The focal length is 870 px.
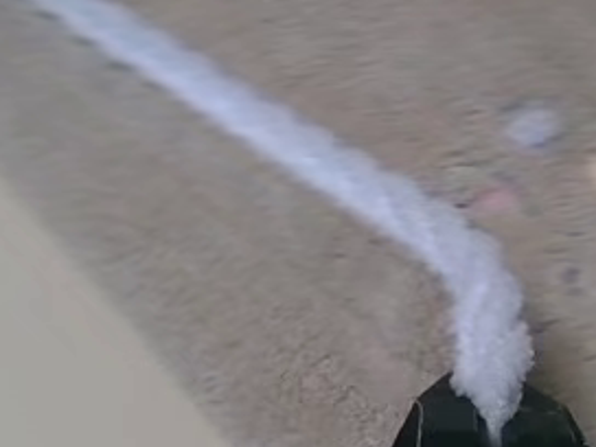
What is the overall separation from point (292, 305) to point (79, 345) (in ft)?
0.177

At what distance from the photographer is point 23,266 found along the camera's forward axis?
201 millimetres

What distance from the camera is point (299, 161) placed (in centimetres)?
17.7

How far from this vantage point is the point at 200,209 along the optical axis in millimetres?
179

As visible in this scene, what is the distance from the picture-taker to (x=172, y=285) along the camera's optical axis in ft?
0.578

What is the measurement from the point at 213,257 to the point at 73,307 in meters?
0.041

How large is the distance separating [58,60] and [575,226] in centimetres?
11.5

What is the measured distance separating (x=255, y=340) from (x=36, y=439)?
5.6 cm

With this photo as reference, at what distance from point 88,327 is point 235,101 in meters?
0.059

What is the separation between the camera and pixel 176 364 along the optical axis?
17.9cm

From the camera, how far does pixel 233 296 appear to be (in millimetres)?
172

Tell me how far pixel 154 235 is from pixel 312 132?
38mm

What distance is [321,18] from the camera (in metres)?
0.203

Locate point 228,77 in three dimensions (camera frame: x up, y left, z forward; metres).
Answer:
(0.030, 0.014, 0.189)

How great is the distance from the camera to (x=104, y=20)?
0.649 ft

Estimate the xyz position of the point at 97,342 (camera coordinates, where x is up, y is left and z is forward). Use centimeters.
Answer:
(-2.7, 4.3, 19.3)

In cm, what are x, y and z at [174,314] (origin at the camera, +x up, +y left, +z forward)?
(-1.9, 2.4, 17.5)

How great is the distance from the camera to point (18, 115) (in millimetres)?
195
